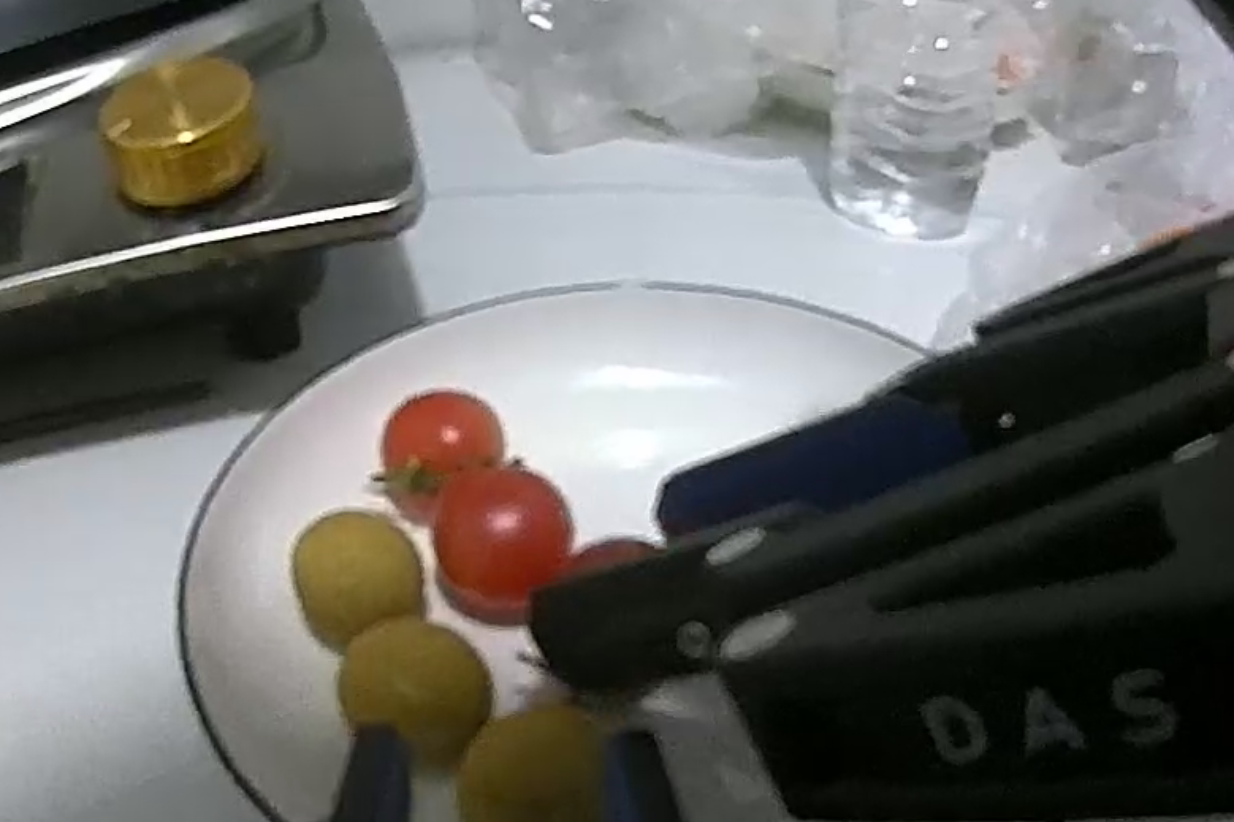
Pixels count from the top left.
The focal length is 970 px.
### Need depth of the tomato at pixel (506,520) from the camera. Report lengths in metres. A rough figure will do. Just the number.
0.18

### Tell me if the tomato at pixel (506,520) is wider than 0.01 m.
yes

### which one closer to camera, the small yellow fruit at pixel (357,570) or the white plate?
small yellow fruit

